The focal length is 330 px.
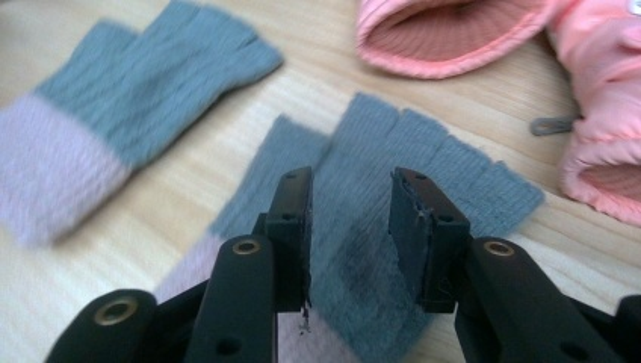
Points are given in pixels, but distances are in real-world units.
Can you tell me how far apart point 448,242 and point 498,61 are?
0.502 feet

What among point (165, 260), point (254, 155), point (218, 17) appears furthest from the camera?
point (218, 17)

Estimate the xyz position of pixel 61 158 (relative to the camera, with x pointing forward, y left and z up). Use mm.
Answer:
(153, 122, 11)

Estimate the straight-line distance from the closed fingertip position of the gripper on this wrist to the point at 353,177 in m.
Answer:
0.03

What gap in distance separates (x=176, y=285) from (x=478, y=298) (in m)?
0.12

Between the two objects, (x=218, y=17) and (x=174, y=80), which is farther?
(x=218, y=17)

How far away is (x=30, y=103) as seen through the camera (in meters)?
0.17

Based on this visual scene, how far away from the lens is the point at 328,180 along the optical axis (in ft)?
0.46

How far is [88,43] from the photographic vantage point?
0.19 meters

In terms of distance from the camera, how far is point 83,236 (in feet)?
0.50

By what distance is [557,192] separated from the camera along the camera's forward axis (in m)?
0.15

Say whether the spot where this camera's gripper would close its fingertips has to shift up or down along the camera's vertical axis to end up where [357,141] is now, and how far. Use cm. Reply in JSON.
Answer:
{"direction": "up", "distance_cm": 2.5}

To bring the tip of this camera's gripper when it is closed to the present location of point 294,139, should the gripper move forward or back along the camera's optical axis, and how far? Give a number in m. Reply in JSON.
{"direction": "forward", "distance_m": 0.049}

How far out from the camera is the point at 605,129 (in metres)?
0.11

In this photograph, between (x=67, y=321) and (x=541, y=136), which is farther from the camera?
(x=541, y=136)

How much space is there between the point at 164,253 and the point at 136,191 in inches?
1.47

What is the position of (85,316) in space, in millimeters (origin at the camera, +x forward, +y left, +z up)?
(52, 38, -22)

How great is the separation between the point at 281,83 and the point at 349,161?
0.07 meters

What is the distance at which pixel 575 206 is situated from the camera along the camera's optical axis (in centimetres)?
14.3

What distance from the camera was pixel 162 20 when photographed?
0.20 meters

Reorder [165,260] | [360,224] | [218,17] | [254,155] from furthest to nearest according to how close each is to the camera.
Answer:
[218,17]
[254,155]
[165,260]
[360,224]

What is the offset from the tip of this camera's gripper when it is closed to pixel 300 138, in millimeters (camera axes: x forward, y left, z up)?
(49, 19, 27)

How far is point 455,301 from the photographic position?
75 millimetres

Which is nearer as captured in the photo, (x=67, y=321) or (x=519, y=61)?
(x=67, y=321)

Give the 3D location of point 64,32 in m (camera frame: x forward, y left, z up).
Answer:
(0.218, 0.171, 0.099)

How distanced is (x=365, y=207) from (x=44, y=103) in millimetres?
176

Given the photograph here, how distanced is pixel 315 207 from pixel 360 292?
44 mm
